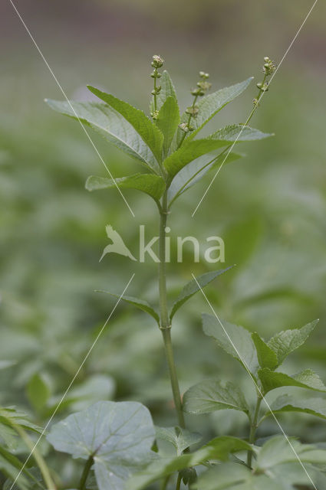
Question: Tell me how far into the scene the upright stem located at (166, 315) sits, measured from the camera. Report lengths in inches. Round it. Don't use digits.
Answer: Nineteen inches

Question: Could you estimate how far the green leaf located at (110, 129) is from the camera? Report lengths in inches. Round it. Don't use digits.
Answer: Nineteen inches

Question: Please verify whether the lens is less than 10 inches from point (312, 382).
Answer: No

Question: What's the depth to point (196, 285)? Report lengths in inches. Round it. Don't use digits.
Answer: Nineteen inches

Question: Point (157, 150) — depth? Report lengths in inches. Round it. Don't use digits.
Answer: Nineteen inches

